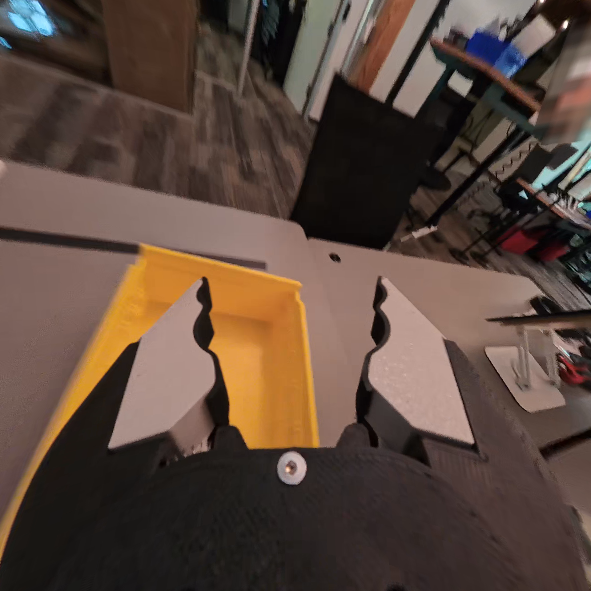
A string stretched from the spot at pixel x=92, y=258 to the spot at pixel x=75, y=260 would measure 20mm.
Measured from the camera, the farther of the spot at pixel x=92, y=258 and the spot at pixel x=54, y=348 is the spot at pixel x=92, y=258.
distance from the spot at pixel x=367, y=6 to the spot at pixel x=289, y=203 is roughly 3183mm
